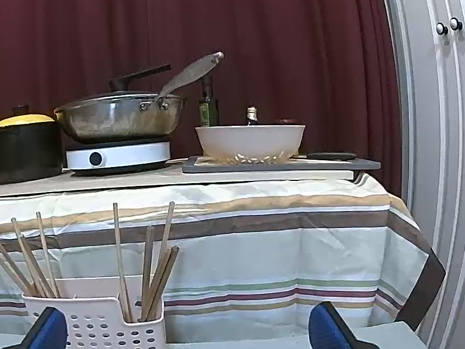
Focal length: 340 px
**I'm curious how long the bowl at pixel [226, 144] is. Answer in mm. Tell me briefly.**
Probably 202 millimeters.

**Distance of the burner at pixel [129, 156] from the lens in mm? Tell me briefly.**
I'd say 703 millimeters.

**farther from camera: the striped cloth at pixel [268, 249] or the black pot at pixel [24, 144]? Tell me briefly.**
The black pot is the more distant one.

